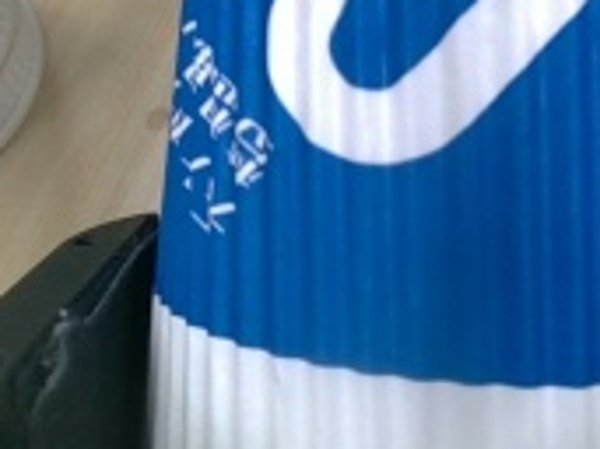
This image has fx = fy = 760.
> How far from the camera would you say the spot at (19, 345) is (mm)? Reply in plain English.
The z-distance from the camera to the spot at (19, 345) is 67 mm.
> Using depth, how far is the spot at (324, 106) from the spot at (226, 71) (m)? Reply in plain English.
The spot at (324, 106) and the spot at (226, 71) are 0.010 m apart.
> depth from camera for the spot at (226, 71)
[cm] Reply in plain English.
The estimated depth of the spot at (226, 71) from the camera is 6.2 cm.
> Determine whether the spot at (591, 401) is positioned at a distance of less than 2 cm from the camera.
No.
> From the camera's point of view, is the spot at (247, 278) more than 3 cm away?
Yes.
